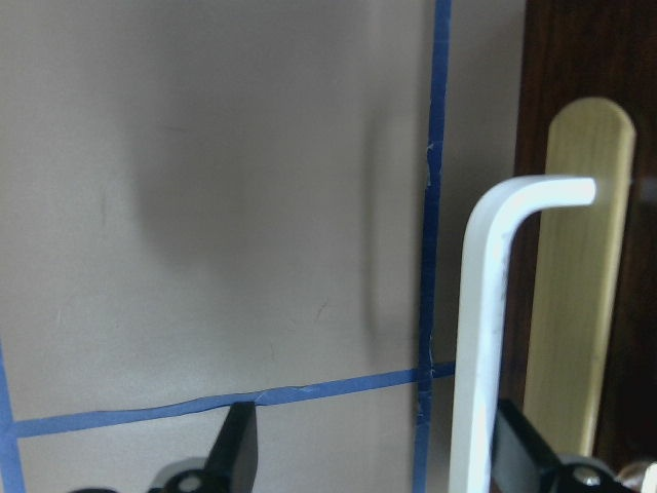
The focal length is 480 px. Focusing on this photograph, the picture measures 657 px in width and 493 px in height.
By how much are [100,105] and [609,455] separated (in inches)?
10.33

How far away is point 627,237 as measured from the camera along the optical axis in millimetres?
163

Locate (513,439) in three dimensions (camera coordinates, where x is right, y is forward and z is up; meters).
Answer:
(0.049, 0.128, -0.051)

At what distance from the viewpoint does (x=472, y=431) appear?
0.168m

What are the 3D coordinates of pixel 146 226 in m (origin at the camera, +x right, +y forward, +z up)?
(-0.096, 0.247, 0.011)

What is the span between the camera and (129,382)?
26.3 centimetres

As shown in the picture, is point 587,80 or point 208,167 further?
point 208,167

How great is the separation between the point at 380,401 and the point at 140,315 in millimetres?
159

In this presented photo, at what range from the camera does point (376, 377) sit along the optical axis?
305mm

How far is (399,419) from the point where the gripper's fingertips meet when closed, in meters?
0.171

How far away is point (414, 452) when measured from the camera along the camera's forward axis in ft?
1.074

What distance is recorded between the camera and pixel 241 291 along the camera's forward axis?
0.881 feet

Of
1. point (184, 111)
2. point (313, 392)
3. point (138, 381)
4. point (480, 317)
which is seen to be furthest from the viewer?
point (313, 392)

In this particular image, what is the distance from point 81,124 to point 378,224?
16.4 centimetres

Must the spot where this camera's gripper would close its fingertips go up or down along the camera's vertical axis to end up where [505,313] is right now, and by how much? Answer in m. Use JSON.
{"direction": "up", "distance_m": 0.029}

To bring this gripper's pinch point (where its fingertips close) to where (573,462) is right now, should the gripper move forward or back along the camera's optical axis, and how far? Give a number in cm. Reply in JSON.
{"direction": "back", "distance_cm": 4.9}

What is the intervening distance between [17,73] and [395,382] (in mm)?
267

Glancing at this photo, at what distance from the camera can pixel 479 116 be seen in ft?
0.934

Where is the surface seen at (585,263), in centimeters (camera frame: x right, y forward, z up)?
(9.3, 17.3, -0.5)

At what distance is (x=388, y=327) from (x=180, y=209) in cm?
14.4

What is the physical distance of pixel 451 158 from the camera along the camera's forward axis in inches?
11.26

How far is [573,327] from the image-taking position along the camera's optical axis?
17.8 cm

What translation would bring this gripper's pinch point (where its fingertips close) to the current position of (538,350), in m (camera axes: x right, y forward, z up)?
(0.072, 0.033, 0.016)

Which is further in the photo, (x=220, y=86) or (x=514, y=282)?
(x=220, y=86)

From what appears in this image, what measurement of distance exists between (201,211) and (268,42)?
0.093m

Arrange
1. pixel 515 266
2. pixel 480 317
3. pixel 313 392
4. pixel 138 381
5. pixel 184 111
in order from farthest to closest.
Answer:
pixel 313 392
pixel 138 381
pixel 184 111
pixel 515 266
pixel 480 317

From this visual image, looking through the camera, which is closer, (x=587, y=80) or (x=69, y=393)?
(x=587, y=80)
